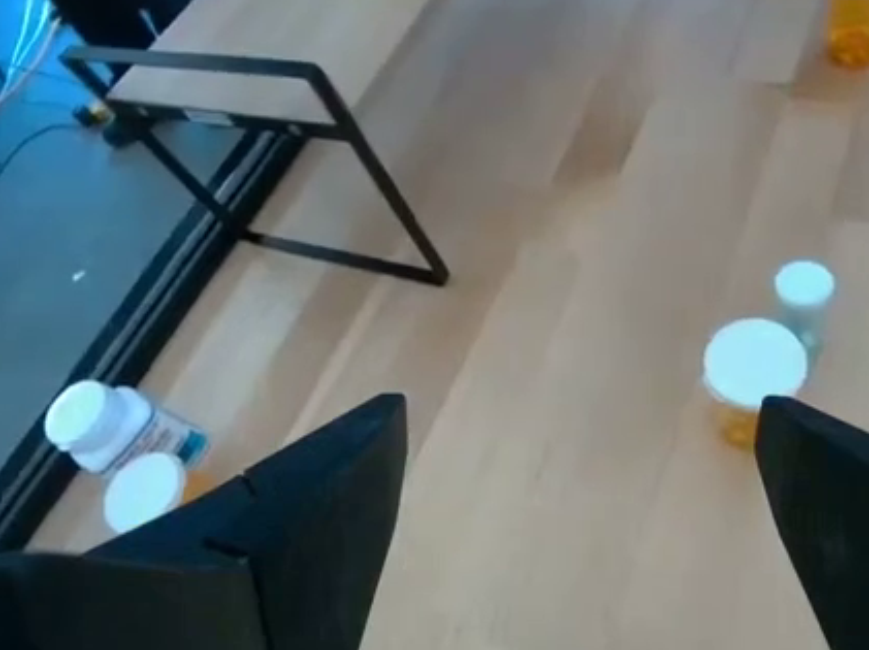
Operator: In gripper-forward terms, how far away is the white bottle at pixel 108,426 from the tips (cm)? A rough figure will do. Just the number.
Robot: 24
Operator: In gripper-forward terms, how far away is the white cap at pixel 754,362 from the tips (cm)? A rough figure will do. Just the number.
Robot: 18
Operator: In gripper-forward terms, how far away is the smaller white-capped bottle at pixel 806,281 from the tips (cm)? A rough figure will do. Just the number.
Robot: 21
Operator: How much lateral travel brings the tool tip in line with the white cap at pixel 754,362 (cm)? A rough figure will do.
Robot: right: 10
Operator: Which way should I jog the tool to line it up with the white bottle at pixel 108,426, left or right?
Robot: left
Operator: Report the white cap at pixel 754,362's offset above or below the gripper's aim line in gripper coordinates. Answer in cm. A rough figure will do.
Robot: down: 7
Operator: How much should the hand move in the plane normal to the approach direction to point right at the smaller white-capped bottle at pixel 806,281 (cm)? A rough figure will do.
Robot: right: 13, down: 4
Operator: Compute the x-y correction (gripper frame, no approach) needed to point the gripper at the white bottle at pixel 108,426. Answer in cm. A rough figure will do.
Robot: left: 25, down: 13
